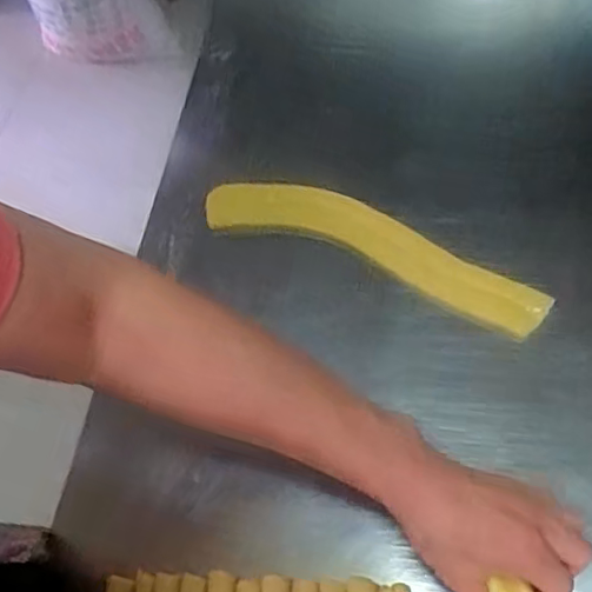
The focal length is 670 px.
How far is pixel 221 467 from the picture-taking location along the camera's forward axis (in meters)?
0.497

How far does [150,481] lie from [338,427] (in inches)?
7.84

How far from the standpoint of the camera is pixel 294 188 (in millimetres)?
638

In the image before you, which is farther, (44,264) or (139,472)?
(139,472)

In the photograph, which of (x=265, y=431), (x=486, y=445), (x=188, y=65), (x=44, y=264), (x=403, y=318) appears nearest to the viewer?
(x=44, y=264)

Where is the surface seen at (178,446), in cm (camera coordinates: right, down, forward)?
(-8.4, 11.2, 50.2)

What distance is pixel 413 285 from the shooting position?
57.9 cm

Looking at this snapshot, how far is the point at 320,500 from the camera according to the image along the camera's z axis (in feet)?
1.583

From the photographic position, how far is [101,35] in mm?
2052

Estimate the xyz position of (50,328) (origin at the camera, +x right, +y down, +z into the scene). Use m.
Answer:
(-0.118, 0.017, 0.342)

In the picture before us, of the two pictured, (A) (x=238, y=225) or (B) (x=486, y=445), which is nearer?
(B) (x=486, y=445)

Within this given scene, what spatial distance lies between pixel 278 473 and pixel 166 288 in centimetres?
18.7

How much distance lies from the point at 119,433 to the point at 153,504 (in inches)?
2.32

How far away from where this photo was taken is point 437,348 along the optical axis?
547 millimetres

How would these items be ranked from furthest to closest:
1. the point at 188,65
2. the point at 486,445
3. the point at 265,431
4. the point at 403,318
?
the point at 188,65
the point at 403,318
the point at 486,445
the point at 265,431

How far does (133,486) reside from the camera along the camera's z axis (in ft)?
1.683

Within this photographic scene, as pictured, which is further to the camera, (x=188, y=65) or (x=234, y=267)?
(x=188, y=65)

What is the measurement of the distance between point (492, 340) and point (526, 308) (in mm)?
40

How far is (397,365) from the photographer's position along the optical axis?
54.4 cm

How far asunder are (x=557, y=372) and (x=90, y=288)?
35.2 cm

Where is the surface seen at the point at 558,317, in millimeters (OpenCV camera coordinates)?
(217, 18, 530)

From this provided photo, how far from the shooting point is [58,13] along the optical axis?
2022 mm

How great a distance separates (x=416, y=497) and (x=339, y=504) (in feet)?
0.366
